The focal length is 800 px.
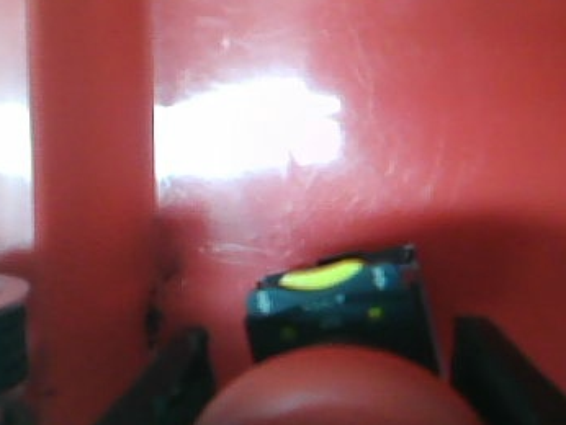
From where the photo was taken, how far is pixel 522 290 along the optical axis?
0.538 feet

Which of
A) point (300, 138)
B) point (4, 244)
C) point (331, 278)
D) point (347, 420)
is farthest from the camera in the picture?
point (300, 138)

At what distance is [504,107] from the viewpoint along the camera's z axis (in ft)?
0.522

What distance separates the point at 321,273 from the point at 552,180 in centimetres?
6.1

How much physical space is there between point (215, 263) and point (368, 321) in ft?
0.181

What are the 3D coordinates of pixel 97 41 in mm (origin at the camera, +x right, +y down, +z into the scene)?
(-35, -33, 154)

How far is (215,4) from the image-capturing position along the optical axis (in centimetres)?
16.4

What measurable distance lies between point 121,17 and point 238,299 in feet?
0.205

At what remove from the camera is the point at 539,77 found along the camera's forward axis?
0.516ft

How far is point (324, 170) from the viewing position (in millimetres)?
166

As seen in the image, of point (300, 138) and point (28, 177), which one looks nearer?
point (28, 177)

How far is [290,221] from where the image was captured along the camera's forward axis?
168 mm

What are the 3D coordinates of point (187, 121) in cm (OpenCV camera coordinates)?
(-2.0, -1.9, 16.8)

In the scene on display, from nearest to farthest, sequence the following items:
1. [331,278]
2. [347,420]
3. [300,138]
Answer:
[347,420] → [331,278] → [300,138]

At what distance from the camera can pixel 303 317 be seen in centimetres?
12.5

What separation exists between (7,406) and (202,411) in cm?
3.6

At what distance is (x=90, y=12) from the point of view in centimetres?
15.2

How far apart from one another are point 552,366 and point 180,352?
9.2 cm

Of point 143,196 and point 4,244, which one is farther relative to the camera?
point 143,196

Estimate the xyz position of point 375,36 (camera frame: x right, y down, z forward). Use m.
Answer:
(0.019, -0.036, 0.161)

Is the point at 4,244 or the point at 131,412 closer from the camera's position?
the point at 131,412

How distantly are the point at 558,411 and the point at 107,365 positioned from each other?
0.100m

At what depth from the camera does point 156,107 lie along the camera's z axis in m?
0.168
